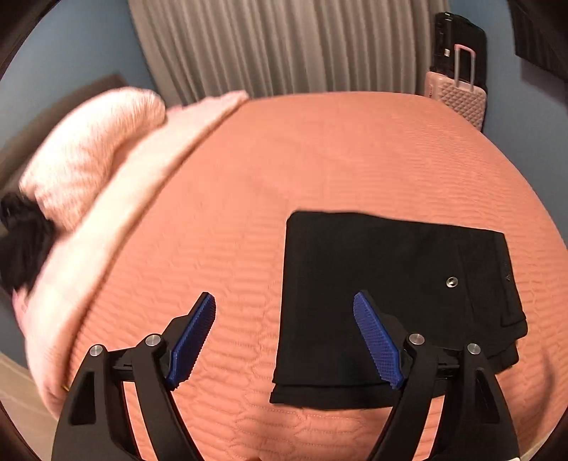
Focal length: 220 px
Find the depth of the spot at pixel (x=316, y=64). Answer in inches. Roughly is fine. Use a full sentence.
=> Measured from the camera, the spot at pixel (x=316, y=64) is 46 in away.
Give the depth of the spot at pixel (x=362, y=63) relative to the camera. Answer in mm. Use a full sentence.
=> The distance from the camera to the spot at pixel (x=362, y=63) is 1132 mm.
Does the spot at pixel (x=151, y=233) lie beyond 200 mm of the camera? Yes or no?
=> yes
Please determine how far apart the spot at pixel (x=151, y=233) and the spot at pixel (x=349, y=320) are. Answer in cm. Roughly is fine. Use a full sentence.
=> The 3D distance between the spot at pixel (x=151, y=233) and the spot at pixel (x=349, y=320) comes to 43 cm.
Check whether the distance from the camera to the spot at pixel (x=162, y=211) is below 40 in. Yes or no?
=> yes
